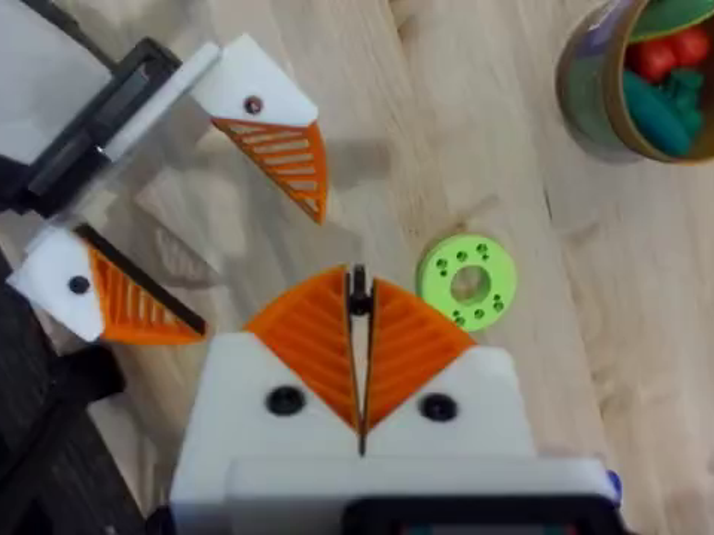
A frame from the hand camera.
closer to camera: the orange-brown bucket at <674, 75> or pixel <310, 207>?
Pixel <310, 207> is closer to the camera.

